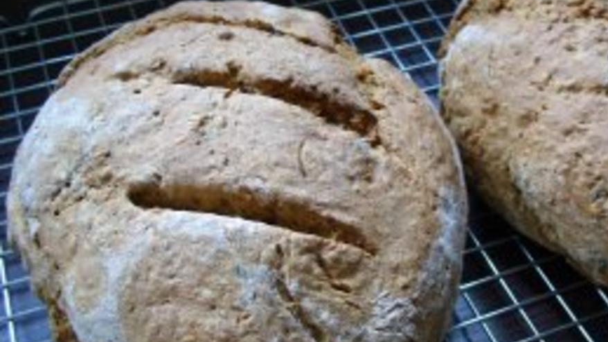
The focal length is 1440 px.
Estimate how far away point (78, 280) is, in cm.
51.8
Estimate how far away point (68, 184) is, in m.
0.54
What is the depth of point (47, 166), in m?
0.55
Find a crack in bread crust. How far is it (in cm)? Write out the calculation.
Location: (249, 209)
Endpoints: (129, 187), (377, 249)
Size in pixels = √((377 − 129)² + (249 − 187)²) = 256 px
Real size ≈ 9.3 cm
Depth = focal length × real size ÷ size in pixels = 1440 × 9.3 ÷ 256 = 52.3 cm
